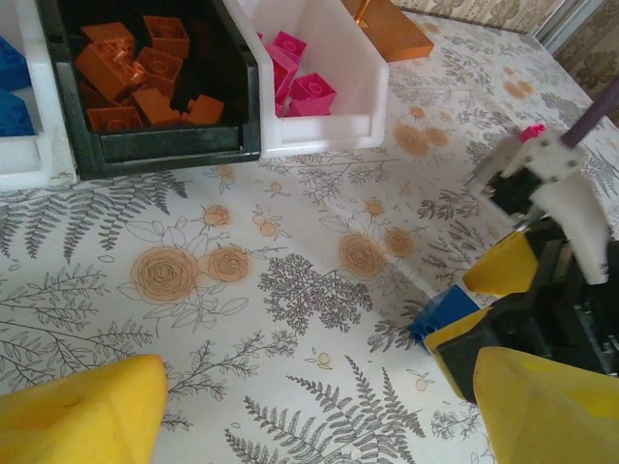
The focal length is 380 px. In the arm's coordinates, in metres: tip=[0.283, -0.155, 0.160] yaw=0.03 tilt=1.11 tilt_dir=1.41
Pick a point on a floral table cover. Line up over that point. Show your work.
Floral table cover: at (276, 277)
Where the gripper would land: (228, 442)
Gap right in the image ≈ 0.021 m
Gap up in the image ≈ 0.103 m
Image right, in the arm's axes = (cos(yaw), sin(yaw)) = (cos(0.03), sin(0.03)) = (1.000, 0.030)
Image up, in the arm's axes = (-sin(yaw), cos(yaw)) = (-0.030, 1.000)
Move = gap right × image right + gap up × image up = 0.021 × (1.000, 0.030) + 0.103 × (-0.030, 1.000) = (0.018, 0.104) m
Goal = tip + move = (0.283, -0.155) + (0.018, 0.104) = (0.301, -0.051) m
Distance to move = √(0.018² + 0.104²) = 0.106 m
Lined up to begin with (within 0.02 m)? 0.106 ≥ 0.02, so no
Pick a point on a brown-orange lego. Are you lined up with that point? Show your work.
Brown-orange lego: at (168, 34)
Where the gripper would land: (228, 442)
Gap right in the image ≈ -0.095 m
Gap up in the image ≈ 0.304 m
Image right, in the arm's axes = (cos(yaw), sin(yaw)) = (cos(0.03), sin(0.03)) = (1.000, 0.030)
Image up, in the arm's axes = (-sin(yaw), cos(yaw)) = (-0.030, 1.000)
Move = gap right × image right + gap up × image up = -0.095 × (1.000, 0.030) + 0.304 × (-0.030, 1.000) = (-0.104, 0.301) m
Goal = tip + move = (0.283, -0.155) + (-0.104, 0.301) = (0.179, 0.146) m
Distance to move = √((-0.104)² + 0.301²) = 0.318 m
Lined up (within 0.02 m)? 0.318 ≥ 0.02, so no
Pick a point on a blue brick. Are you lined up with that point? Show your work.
Blue brick: at (15, 123)
Where the gripper would land: (228, 442)
Gap right in the image ≈ -0.155 m
Gap up in the image ≈ 0.164 m
Image right, in the arm's axes = (cos(yaw), sin(yaw)) = (cos(0.03), sin(0.03)) = (1.000, 0.030)
Image up, in the arm's axes = (-sin(yaw), cos(yaw)) = (-0.030, 1.000)
Move = gap right × image right + gap up × image up = -0.155 × (1.000, 0.030) + 0.164 × (-0.030, 1.000) = (-0.160, 0.159) m
Goal = tip + move = (0.283, -0.155) + (-0.160, 0.159) = (0.123, 0.004) m
Distance to move = √((-0.160)² + 0.159²) = 0.226 m
Lined up (within 0.02 m)? 0.226 ≥ 0.02, so no
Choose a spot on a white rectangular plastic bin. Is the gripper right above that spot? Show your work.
White rectangular plastic bin: at (340, 53)
Where the gripper would land: (228, 442)
Gap right in the image ≈ 0.055 m
Gap up in the image ≈ 0.309 m
Image right, in the arm's axes = (cos(yaw), sin(yaw)) = (cos(0.03), sin(0.03)) = (1.000, 0.030)
Image up, in the arm's axes = (-sin(yaw), cos(yaw)) = (-0.030, 1.000)
Move = gap right × image right + gap up × image up = 0.055 × (1.000, 0.030) + 0.309 × (-0.030, 1.000) = (0.046, 0.311) m
Goal = tip + move = (0.283, -0.155) + (0.046, 0.311) = (0.329, 0.156) m
Distance to move = √(0.046² + 0.311²) = 0.314 m
Lined up (within 0.02 m)? 0.314 ≥ 0.02, so no
